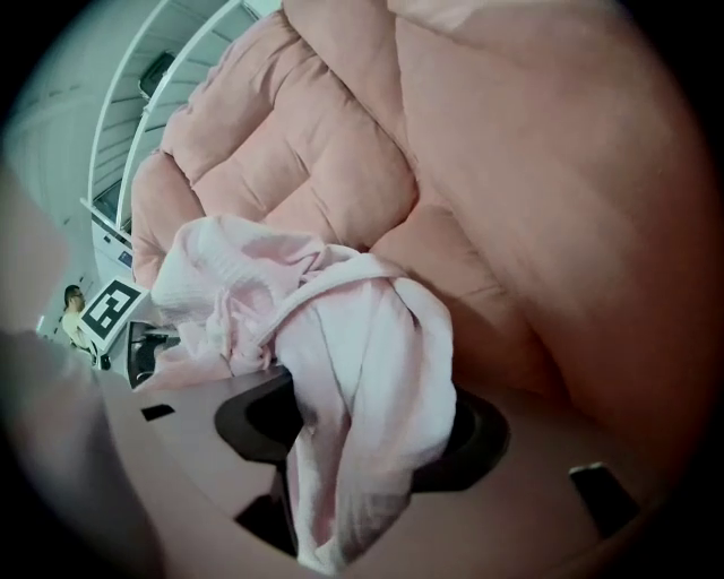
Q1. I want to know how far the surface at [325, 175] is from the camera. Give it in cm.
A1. The surface at [325, 175] sits about 19.0cm away.

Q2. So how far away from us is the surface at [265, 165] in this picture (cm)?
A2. 20.9cm.

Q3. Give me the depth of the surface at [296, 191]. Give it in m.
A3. The surface at [296, 191] sits about 0.231m away.

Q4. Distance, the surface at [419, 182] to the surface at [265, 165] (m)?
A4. Straight line: 0.224m.

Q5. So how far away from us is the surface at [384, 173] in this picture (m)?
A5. It's roughly 0.168m from the lens.

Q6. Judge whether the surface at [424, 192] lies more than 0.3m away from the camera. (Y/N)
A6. N

